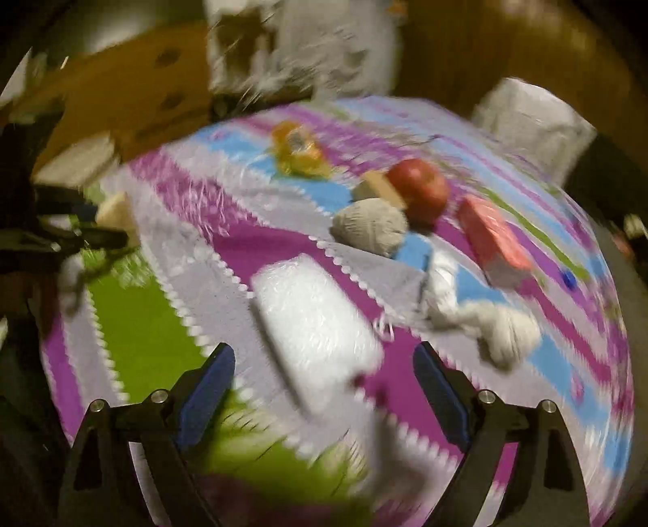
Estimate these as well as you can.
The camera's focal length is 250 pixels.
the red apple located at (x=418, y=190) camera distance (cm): 22.8
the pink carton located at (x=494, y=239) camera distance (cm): 21.9
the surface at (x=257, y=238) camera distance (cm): 18.9
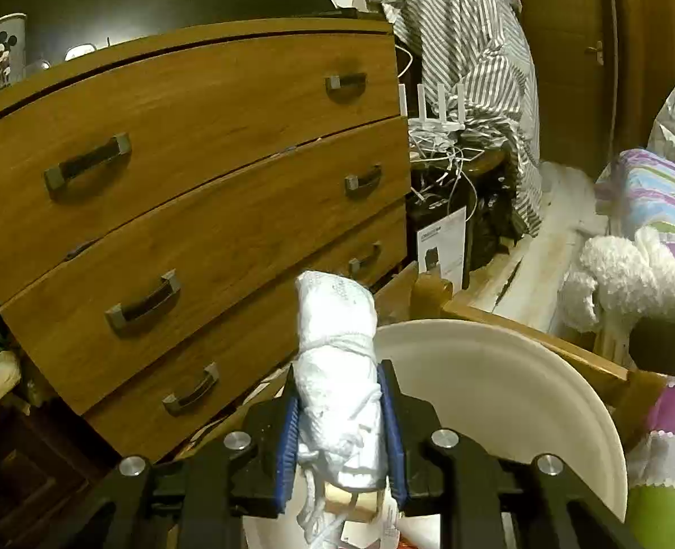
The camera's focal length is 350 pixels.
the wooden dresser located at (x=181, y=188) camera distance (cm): 39.7
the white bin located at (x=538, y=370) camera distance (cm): 22.5
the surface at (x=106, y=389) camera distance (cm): 36.8
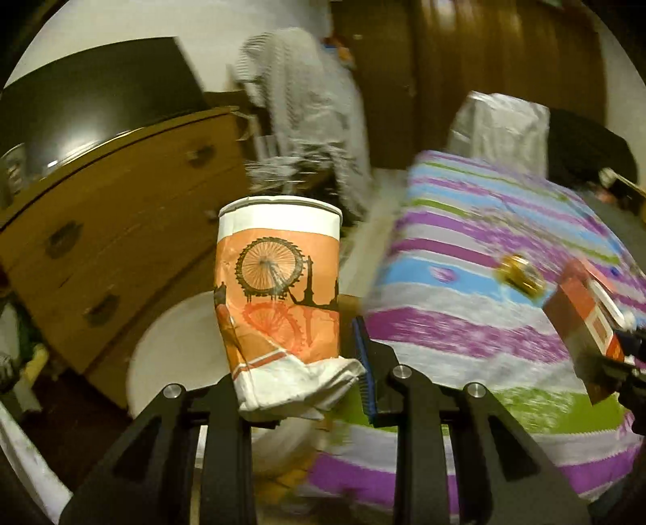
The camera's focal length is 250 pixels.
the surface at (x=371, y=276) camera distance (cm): 116.8
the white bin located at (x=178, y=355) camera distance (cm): 32.4
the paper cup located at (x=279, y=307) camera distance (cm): 7.3
